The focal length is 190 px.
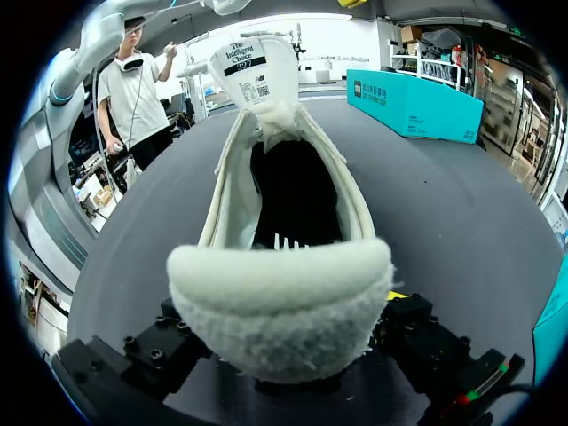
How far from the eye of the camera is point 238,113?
654mm

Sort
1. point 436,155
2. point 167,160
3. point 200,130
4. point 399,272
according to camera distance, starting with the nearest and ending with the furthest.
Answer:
1. point 399,272
2. point 436,155
3. point 167,160
4. point 200,130

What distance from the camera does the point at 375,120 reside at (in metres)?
0.412

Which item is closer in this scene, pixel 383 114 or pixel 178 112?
pixel 383 114

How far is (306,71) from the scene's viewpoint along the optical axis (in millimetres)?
1493

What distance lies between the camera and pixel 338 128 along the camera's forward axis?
1.211 ft

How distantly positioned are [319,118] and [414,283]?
44.6cm

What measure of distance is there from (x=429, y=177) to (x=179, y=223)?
13.79 inches

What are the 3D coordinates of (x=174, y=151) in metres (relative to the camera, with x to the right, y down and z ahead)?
(-0.365, -0.198, 0.436)

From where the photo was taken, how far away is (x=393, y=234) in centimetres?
16.1

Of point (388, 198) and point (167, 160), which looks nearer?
point (388, 198)

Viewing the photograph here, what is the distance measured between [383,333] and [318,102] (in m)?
0.745

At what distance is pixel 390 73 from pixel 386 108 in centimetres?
9.3

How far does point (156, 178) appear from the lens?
1.050 feet

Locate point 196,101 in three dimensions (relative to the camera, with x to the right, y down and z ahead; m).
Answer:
(-1.078, -1.239, 1.475)

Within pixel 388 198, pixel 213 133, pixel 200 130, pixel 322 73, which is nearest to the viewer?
pixel 388 198

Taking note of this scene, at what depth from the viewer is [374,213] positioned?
7.19 inches

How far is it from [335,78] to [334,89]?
3.741ft

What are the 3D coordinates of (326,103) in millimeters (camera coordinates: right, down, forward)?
(104, -428, 595)

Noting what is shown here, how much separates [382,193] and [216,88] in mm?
4442

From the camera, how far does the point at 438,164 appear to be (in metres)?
0.245

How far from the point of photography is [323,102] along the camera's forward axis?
608mm

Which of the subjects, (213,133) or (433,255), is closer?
(433,255)
